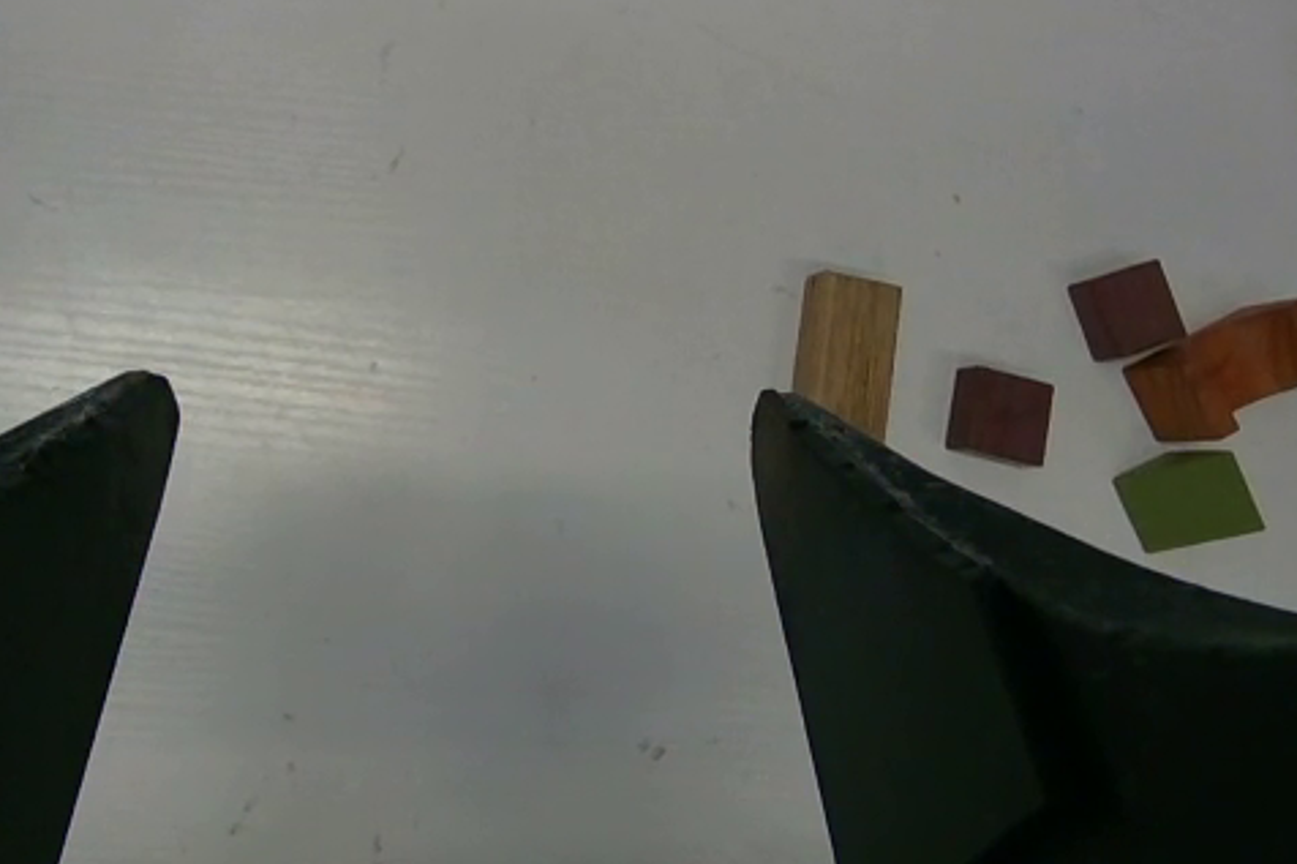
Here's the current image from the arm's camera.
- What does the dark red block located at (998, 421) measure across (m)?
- I'd estimate 0.032 m.
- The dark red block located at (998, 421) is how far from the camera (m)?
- About 0.366 m from the camera.
